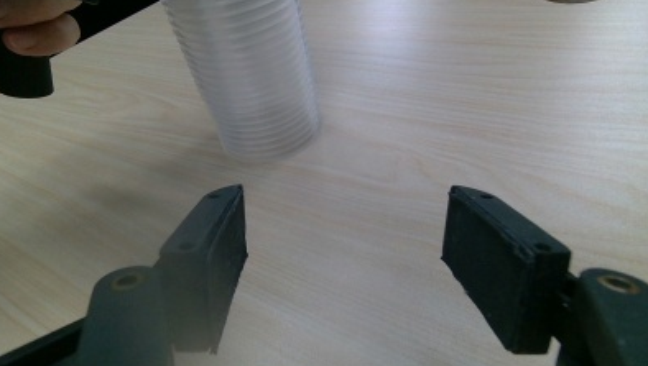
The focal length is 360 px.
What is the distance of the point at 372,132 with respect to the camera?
23.1 cm

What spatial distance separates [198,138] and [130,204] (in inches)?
2.64

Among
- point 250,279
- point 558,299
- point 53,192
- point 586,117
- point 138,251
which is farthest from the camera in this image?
point 53,192

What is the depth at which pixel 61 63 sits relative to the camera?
426 millimetres

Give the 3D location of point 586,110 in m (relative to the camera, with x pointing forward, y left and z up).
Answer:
(0.214, -0.154, 0.043)

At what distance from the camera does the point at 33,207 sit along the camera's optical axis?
0.23m

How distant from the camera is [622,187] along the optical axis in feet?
0.56

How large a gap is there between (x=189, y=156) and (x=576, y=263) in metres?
0.22

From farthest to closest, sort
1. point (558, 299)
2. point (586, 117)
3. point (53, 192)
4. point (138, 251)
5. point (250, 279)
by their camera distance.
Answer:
point (53, 192), point (586, 117), point (138, 251), point (250, 279), point (558, 299)

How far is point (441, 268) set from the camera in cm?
15.6

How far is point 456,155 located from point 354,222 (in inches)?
2.88

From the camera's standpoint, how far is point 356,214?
0.18 meters

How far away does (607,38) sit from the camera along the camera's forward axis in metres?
0.27

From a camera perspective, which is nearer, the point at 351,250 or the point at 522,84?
the point at 351,250

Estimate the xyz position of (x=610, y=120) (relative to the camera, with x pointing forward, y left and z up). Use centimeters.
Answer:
(20.5, -16.1, 3.5)

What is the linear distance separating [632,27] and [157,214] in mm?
359

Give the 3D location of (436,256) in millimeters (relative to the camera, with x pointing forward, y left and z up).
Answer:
(160, -50, -33)

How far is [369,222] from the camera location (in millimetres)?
180

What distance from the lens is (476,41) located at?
0.30 metres

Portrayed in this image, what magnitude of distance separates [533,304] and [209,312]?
0.209ft

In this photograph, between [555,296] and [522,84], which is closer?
[555,296]

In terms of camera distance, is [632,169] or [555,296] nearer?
[555,296]

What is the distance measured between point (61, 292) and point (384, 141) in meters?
0.20
